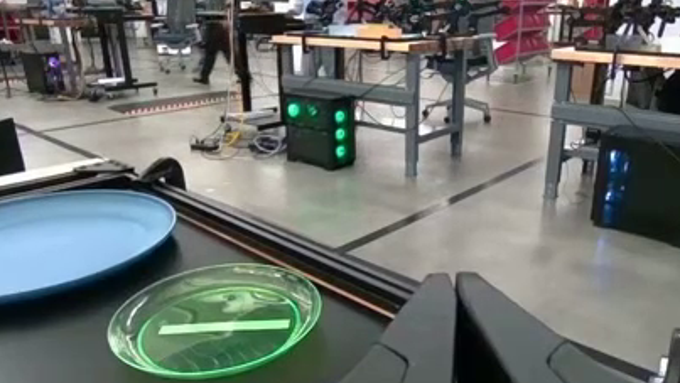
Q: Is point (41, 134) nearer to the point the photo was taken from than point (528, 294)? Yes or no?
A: no
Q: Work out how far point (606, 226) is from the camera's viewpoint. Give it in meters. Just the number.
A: 2.73
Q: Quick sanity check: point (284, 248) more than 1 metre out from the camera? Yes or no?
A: no
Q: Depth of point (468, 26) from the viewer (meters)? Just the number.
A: 3.90
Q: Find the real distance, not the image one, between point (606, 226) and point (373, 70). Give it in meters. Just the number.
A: 2.32
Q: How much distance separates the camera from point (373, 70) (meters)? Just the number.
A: 4.41
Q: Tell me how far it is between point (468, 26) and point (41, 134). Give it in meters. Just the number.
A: 3.30
